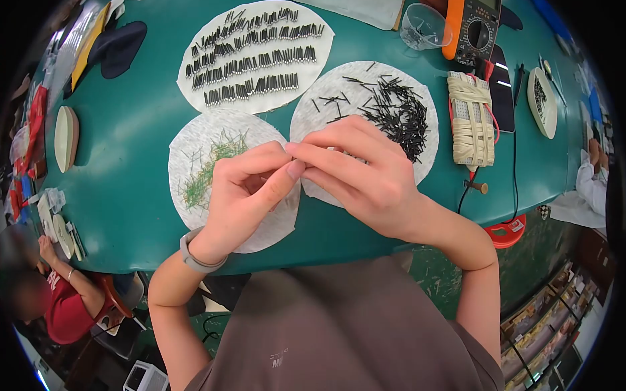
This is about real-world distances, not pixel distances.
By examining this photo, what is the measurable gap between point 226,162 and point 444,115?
10.71 inches

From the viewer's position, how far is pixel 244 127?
0.742ft

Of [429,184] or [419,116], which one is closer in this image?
[419,116]

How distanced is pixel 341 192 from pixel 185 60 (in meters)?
0.264

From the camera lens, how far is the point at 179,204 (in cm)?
24.9

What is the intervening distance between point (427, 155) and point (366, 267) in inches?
7.35

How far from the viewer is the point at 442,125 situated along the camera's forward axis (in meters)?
0.227

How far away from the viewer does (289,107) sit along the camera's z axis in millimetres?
223

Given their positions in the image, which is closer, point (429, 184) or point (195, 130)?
point (195, 130)

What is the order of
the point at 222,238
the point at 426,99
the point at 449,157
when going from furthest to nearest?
the point at 449,157
the point at 426,99
the point at 222,238

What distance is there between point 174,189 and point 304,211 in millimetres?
187

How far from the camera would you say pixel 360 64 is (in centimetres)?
20.8

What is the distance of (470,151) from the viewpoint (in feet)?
0.692

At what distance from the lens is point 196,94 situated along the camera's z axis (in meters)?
0.207

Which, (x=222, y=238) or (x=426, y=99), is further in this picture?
(x=426, y=99)

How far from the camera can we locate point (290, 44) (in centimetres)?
19.8

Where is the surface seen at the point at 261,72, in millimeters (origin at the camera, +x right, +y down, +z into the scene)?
(-59, -147, 207)

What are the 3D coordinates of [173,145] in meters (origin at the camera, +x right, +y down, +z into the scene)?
(-0.184, -0.070, 0.224)

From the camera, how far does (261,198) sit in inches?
6.60

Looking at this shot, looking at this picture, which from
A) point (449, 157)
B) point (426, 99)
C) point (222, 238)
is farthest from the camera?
point (449, 157)

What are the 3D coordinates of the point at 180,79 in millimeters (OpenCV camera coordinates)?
(-171, -157, 198)

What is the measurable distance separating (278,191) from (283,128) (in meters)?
0.098

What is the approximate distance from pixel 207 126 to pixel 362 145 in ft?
0.621
